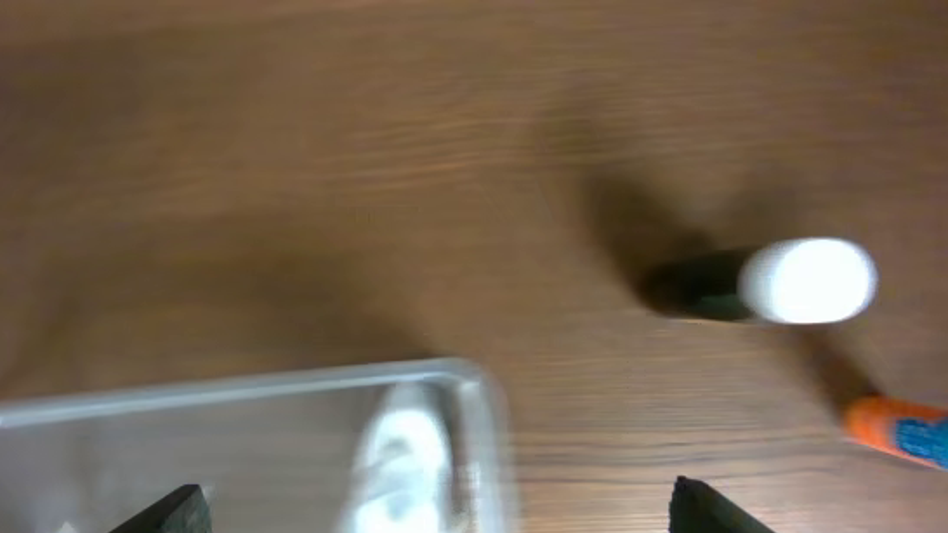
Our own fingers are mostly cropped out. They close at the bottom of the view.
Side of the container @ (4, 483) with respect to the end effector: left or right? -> left
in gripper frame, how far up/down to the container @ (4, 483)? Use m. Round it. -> down 0.15 meters
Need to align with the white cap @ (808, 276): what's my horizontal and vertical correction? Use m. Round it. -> right 0.13 meters / up 0.00 meters
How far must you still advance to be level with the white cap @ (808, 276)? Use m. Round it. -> 0.11 meters
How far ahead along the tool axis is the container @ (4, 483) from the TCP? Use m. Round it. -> 0.18 meters
